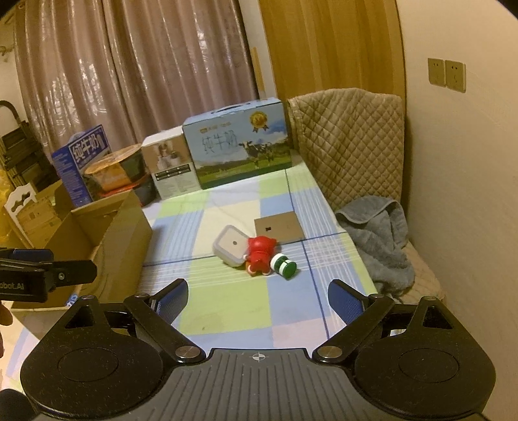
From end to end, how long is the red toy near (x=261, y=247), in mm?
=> About 63 mm, I think.
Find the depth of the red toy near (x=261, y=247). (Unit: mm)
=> It's roughly 415 mm from the lens.
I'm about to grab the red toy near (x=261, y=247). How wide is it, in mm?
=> It's about 42 mm across.
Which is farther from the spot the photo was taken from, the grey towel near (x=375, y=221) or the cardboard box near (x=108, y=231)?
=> Farther: the grey towel
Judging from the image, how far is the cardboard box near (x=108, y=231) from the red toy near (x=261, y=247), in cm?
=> Approximately 27.6 cm.
